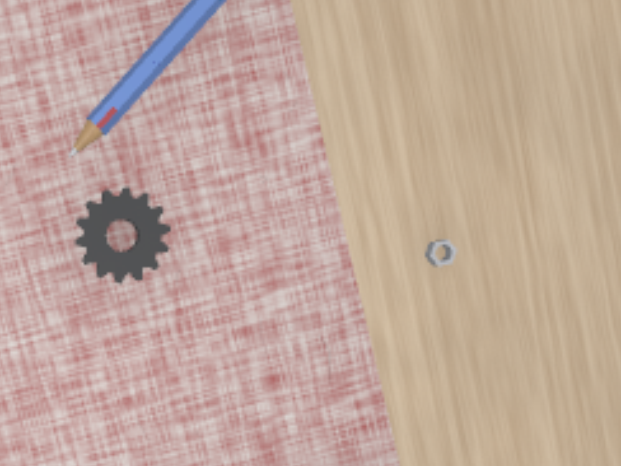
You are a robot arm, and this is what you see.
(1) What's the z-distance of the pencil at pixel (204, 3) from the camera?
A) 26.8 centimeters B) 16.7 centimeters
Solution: A)
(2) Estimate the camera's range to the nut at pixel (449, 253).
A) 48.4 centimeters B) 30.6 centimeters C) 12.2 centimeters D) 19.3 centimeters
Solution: B)
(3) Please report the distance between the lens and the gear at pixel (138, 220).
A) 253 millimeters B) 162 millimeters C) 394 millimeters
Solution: A)
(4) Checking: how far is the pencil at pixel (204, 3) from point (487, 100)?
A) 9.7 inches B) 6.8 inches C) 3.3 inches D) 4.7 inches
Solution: D)
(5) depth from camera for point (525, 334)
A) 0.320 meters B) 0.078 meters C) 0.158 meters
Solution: A)
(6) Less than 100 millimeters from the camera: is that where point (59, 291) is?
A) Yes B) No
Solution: B)
